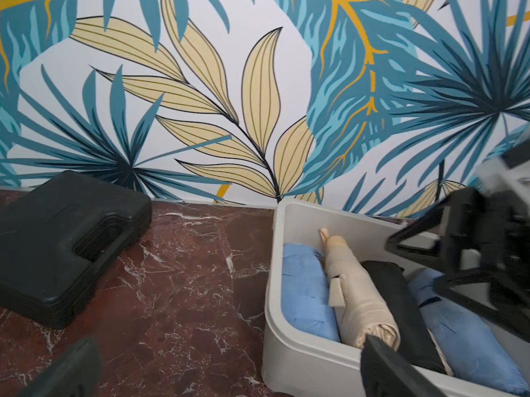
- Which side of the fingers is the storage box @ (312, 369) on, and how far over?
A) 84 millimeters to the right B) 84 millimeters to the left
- A) 84 millimeters to the right
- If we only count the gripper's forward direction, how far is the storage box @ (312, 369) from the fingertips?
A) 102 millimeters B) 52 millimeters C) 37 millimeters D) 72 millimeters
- A) 102 millimeters
